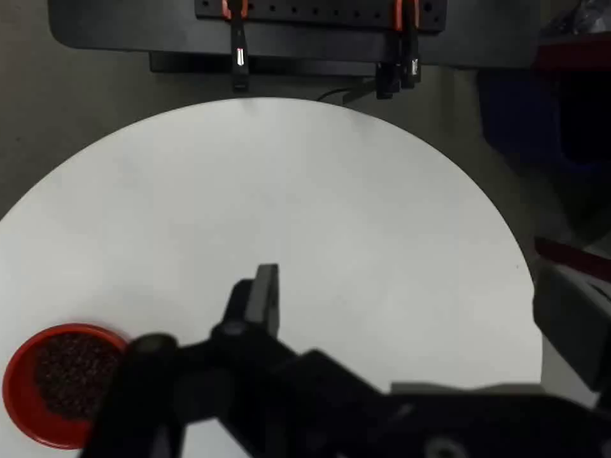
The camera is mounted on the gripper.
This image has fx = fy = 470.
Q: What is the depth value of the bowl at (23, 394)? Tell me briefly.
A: It's about 63.7cm away.
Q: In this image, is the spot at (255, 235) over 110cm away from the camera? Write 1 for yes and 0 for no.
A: 0
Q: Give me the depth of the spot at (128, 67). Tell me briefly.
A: I'd estimate 133.1cm.
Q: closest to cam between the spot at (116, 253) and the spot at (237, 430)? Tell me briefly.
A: The spot at (237, 430) is closer to the camera.
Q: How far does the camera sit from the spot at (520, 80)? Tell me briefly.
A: Estimated at 119.6cm.
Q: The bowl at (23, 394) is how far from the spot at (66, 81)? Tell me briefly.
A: I'd say 97.0cm.
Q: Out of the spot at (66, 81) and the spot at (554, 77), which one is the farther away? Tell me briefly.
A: The spot at (66, 81) is the farther one.
